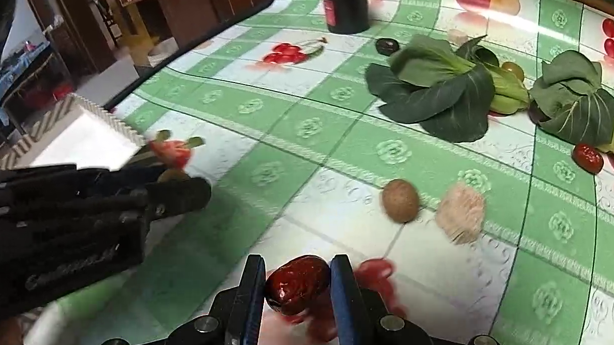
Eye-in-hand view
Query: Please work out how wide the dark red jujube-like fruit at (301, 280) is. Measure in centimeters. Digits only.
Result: 1.8
